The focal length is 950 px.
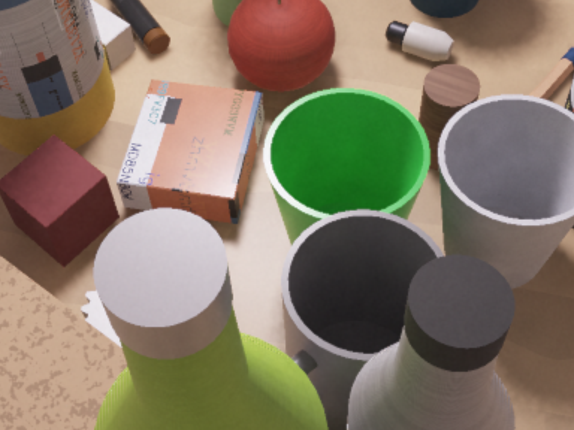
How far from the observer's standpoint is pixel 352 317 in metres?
0.53

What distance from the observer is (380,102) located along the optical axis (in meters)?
0.50

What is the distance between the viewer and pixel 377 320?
0.52 m

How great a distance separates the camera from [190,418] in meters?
0.25

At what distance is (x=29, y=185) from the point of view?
0.53m

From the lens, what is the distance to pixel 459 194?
0.47m

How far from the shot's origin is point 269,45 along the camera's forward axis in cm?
57.1

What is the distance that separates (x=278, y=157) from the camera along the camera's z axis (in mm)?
502
